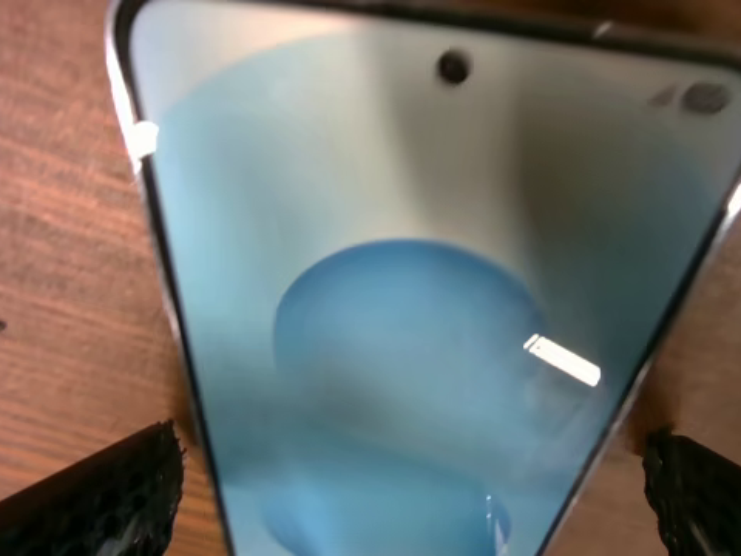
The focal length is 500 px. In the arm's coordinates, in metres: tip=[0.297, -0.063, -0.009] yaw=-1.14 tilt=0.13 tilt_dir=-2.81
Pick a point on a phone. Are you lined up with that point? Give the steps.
Phone: at (450, 183)
Where the gripper would land: (420, 443)
Offset right in the picture ≈ 0.004 m
Offset up in the picture ≈ 0.054 m
Picture right, in the arm's axes = (cos(yaw), sin(yaw)) = (cos(-1.14), sin(-1.14)) = (0.418, -0.909)
Picture up, in the arm's axes = (-sin(yaw), cos(yaw)) = (0.909, 0.418)
Move = offset right · picture right + offset up · picture up = 0.004 · (0.418, -0.909) + 0.054 · (0.909, 0.418) = (0.051, 0.019) m
Target = tip + move = (0.297, -0.063) + (0.051, 0.019) = (0.348, -0.044) m
Distance to move = √(0.051² + 0.019²) = 0.054 m
Lined up (within 0.02 m)? 0.054 ≥ 0.02, so no
